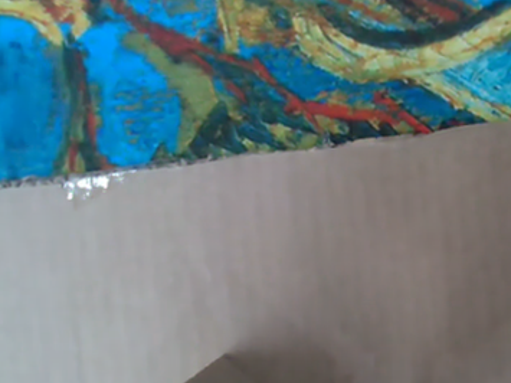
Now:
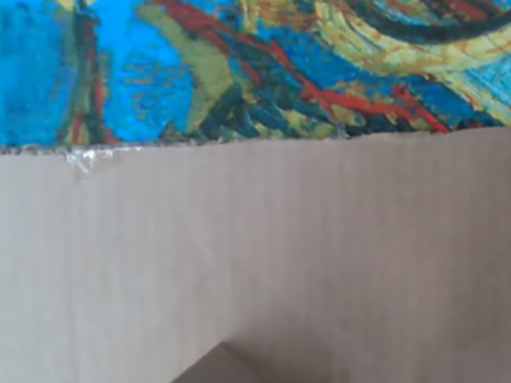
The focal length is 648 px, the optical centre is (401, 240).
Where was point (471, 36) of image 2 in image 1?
[446, 37]
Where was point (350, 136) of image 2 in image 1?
[335, 144]
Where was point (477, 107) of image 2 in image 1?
[457, 106]
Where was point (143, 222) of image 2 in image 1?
[140, 243]
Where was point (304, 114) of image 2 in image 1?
[289, 126]
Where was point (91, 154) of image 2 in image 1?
[87, 181]
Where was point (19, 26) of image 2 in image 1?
[13, 64]
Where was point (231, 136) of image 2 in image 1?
[219, 153]
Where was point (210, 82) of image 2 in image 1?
[197, 103]
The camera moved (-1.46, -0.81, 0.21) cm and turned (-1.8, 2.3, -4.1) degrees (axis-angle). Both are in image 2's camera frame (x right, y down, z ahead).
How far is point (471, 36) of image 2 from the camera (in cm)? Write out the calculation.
In image 1: (446, 37)
Lens distortion: small
With the camera's turn undone = (446, 37) rotated by (1.8, -2.3, 4.1) degrees = (436, 18)
Disparity in x = 436 - 471 = -35 px
Pixels from centre = 436 - 401 = 35 px
Depth = (focal length × move right - pixels from centre × move ahead) / disparity = (648 × (-1.46) - 35 × 0.21) / (-35) = (-946.08 - 7.35) / (-35) = -953.43 / (-35) = 27.2 cm
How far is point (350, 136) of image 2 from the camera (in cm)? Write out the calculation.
In image 1: (335, 144)
Lens distortion: small
With the camera's turn undone = (335, 144) rotated by (1.8, -2.3, 4.1) degrees = (316, 117)
Disparity in x = 316 - 350 = -34 px
Pixels from centre = 316 - 401 = -85 px
Depth = (focal length × move right - pixels from centre × move ahead) / disparity = (648 × (-1.46) - (-85) × 0.21) / (-34) = (-946.08 - (-17.85)) / (-34) = -928.23 / (-34) = 27.3 cm
